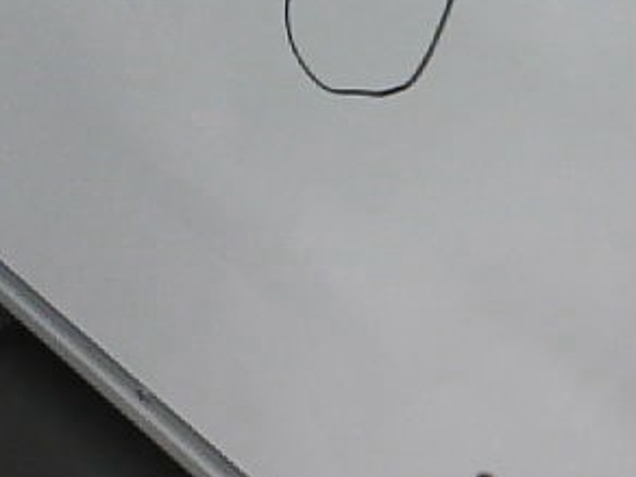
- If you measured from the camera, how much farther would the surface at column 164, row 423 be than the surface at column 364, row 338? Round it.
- 8 cm.
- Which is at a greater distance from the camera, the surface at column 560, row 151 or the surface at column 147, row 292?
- The surface at column 147, row 292.
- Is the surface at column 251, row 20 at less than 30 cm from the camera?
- Nope.
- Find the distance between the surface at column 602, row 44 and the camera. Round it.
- 34 cm.
